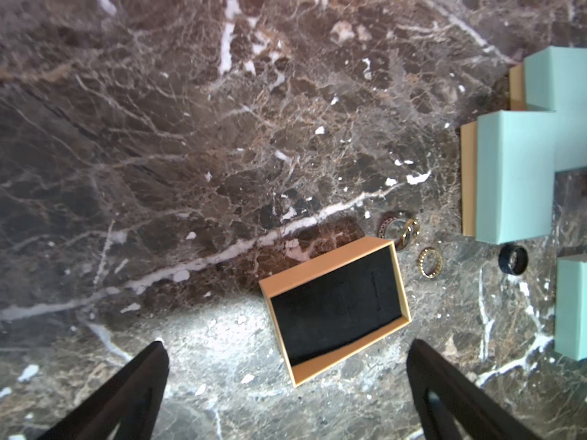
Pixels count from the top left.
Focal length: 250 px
Straight-line distance, the spot at (250, 224) to the open box at pixel (336, 304)? Reply in plain English.
Answer:
I get 64 mm.
Roughly how far is the spot at (525, 399) from the table at pixel (130, 151) in the actual scene? Reply in plain English.
Answer:
About 354 mm.
Farther one, the open box at pixel (336, 304) or the spot at (473, 33)? Reply in plain English.
Answer:
It's the spot at (473, 33).
How far apart are the spot at (4, 170) and the spot at (368, 114) in real space, point to point? Reply in plain English.
Answer:
Around 192 mm.
depth check: the table at pixel (130, 151) vs the spot at (368, 114), which is farther
Reply in plain English.
Answer:
the spot at (368, 114)
how far is it the spot at (473, 33) to the spot at (418, 93)
Reply in plain English.
Answer:
My estimate is 68 mm.
